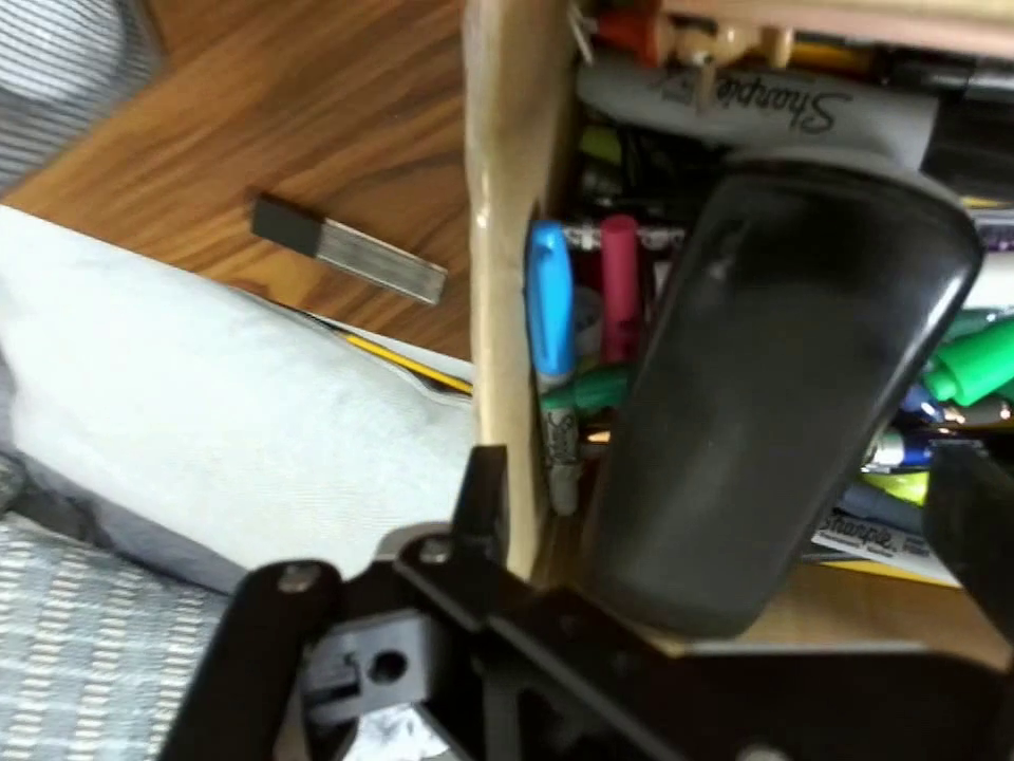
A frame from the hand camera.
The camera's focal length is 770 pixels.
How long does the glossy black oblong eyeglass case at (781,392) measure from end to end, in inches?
That's around 5.2 inches.
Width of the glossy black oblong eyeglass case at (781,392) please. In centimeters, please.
Approximately 5.5 centimeters.
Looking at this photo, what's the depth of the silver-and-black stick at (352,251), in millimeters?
Approximately 278 millimeters.
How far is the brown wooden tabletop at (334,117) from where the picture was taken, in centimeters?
It's 25.4 centimeters away.
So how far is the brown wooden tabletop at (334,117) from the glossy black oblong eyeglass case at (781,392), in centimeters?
About 17.3 centimeters.
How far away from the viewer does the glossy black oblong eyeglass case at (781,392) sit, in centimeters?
That's 17.6 centimeters.
